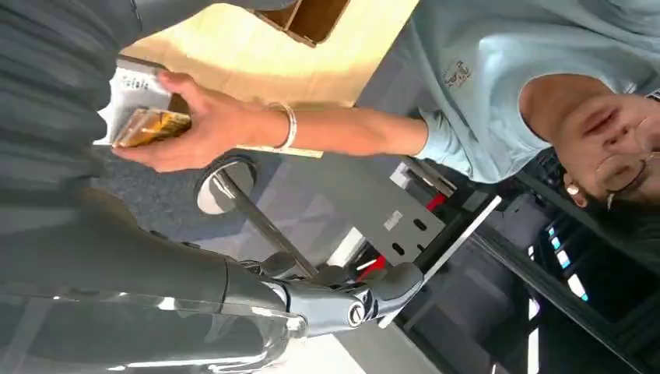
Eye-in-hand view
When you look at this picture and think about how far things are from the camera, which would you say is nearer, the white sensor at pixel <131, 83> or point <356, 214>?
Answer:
The white sensor at pixel <131, 83> is nearer the lens.
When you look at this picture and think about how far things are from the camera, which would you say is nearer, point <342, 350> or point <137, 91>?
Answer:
Point <137, 91> is nearer the lens.
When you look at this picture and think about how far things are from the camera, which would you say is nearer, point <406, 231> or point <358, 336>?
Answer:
Point <406, 231> is nearer the lens.
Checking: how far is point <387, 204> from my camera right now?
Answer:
44.0 inches, roughly.
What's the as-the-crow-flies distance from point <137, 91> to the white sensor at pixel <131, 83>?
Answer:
Straight line: 0.4 inches.
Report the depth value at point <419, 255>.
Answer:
Looks like 40.2 inches.
